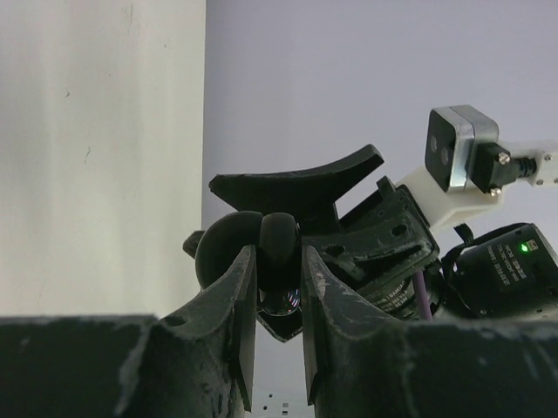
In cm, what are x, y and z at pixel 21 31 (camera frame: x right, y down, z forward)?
(-19.0, -12.8, 24.4)

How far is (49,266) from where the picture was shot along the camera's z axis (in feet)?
0.948

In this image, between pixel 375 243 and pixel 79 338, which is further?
pixel 375 243

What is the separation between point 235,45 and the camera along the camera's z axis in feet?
2.319

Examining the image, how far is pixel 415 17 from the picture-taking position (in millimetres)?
671

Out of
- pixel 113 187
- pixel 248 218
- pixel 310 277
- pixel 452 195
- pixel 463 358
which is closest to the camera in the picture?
pixel 463 358

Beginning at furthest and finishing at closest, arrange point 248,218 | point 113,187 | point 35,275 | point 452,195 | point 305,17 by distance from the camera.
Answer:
point 305,17, point 113,187, point 35,275, point 452,195, point 248,218

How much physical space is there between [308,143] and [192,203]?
0.274m

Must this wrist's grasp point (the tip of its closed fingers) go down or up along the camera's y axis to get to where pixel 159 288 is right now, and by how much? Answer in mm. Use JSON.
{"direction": "down", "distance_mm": 107}

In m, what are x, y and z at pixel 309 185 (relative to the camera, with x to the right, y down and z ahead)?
(0.018, -0.016, 0.244)

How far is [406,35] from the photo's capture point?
67.8 centimetres

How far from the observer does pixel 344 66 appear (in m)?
0.698

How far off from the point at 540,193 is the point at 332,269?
2.421ft

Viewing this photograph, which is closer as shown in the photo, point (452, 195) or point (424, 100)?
point (452, 195)

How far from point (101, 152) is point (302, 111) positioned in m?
0.459

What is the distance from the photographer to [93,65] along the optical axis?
32.6 cm

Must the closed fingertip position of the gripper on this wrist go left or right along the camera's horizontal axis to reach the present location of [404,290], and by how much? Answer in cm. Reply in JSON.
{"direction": "right", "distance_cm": 7.9}

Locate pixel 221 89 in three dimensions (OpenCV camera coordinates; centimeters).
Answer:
(-13.3, -25.4, 72.4)

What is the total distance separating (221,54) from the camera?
0.712m

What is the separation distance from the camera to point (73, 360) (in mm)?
32

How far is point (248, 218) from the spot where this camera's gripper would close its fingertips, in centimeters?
2.4

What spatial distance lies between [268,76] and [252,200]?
538mm

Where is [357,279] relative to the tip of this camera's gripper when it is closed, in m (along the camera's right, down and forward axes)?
(0.040, 0.018, 0.028)

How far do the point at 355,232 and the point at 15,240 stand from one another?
25.0 cm

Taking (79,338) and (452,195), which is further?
(452,195)

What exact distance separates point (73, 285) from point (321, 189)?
0.841ft

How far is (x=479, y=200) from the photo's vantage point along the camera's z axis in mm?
190
